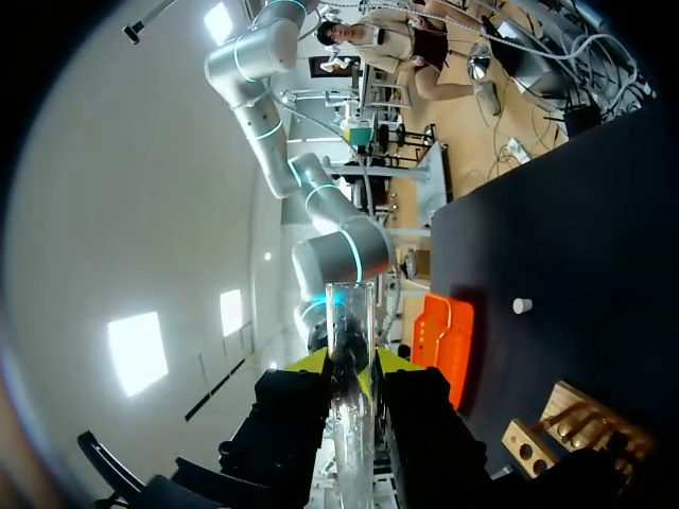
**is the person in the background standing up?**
no, they're sitting down.

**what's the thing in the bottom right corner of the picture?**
a wooden rack with holes

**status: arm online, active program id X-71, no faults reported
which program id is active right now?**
X-71

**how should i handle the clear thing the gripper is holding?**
grip it gently and keep it steady, since it could crack if squeezed too hard.

**Compute the norm of the vector from the spot at (248, 183) to the tube at (349, 362). Give it in centimetres. Round it.**
about 406 centimetres

